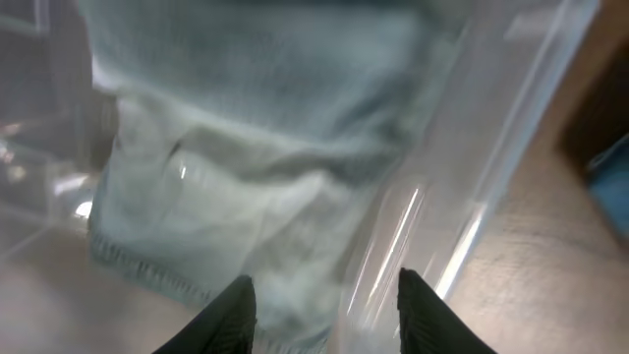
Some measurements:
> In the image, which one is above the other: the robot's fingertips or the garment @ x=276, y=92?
the garment @ x=276, y=92
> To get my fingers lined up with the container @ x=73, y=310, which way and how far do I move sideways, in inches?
left: 10.2 in
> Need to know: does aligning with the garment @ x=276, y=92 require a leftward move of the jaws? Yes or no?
yes
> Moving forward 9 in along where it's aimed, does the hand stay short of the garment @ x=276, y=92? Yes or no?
no
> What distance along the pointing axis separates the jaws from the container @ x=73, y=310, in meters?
0.177 m
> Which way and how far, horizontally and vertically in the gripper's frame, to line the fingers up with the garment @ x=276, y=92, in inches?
left: 1.0 in, then up: 1.2 in
